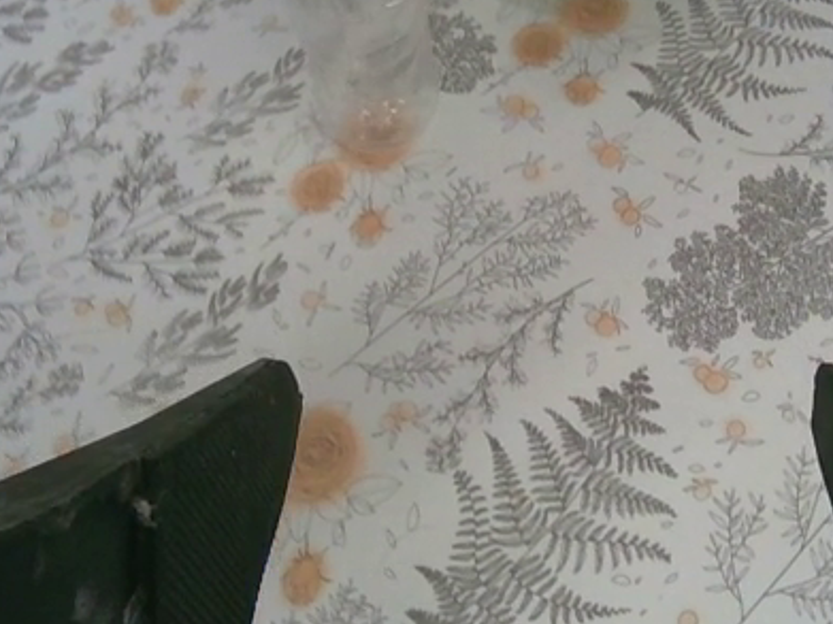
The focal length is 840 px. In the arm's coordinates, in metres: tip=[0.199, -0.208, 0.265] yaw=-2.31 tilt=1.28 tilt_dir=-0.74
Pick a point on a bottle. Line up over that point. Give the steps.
Bottle: at (361, 13)
Going straight down, the gripper lands at: (560, 535)
Error right in the picture ≈ -0.115 m
Error up in the picture ≈ 0.293 m
Picture right, in the arm's axes = (cos(yaw), sin(yaw)) = (cos(-2.31), sin(-2.31)) = (-0.674, -0.739)
Picture up, in the arm's axes = (-sin(yaw), cos(yaw)) = (0.739, -0.674)
Move = error right × picture right + error up × picture up = -0.115 × (-0.674, -0.739) + 0.293 × (0.739, -0.674) = (0.294, -0.112) m
New position = tip + move = (0.199, -0.208) + (0.294, -0.112) = (0.493, -0.320) m
Distance to move = √(0.294² + (-0.112)²) = 0.315 m
Lined up before moving (within 0.02 m)? 0.315 ≥ 0.02, so no
